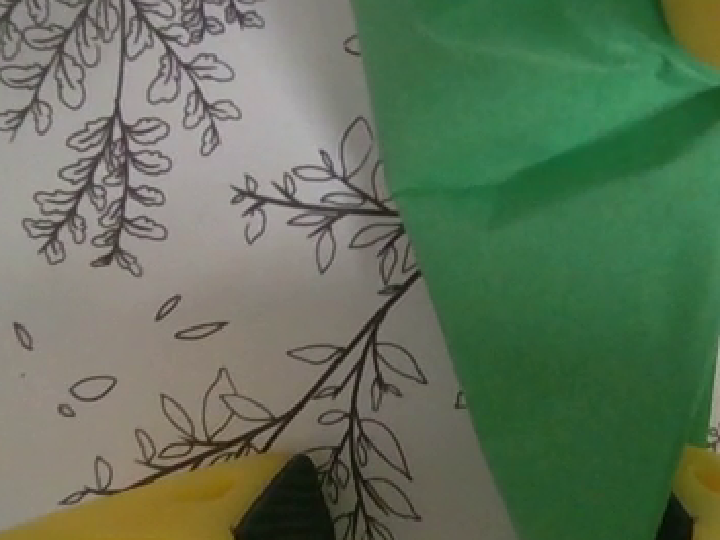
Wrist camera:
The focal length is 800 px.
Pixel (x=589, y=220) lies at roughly 7.8 cm from the camera.
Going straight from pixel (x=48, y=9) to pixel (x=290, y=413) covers 5.3 cm.
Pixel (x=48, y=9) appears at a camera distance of 8.9 cm.
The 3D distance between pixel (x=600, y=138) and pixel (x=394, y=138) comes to 2.1 cm.
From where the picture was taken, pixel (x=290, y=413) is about 9.6 cm away.
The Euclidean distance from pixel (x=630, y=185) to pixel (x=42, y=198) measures 6.4 cm.
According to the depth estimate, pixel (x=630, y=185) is 7.7 cm from the camera.
